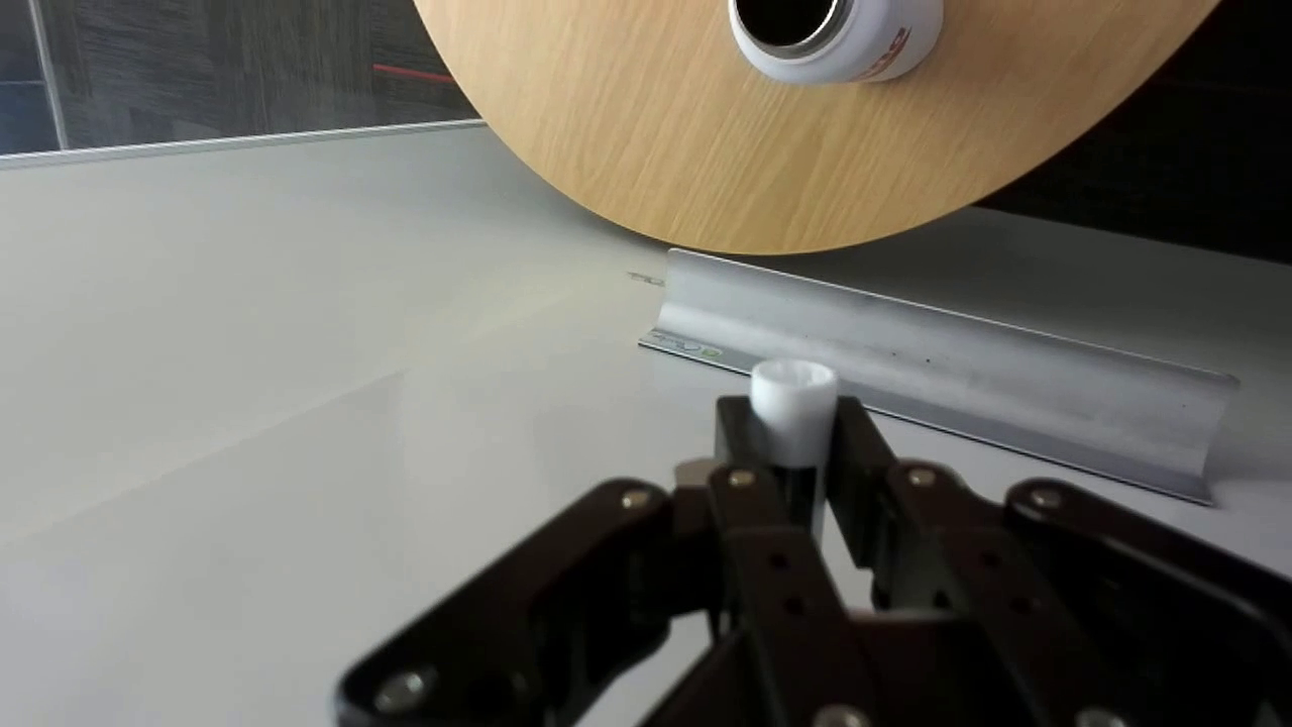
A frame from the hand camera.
> 10 cm wide hole, the long silvery-white strip pass or not
A) Yes
B) No
A)
> i need the depth for the white marker @ (791, 385)
A) 25 cm
B) 10 cm
C) 16 cm
C)
> How far does the long silvery-white strip lie from the point of view of this shot?
A) 39 cm
B) 15 cm
C) 24 cm
A)
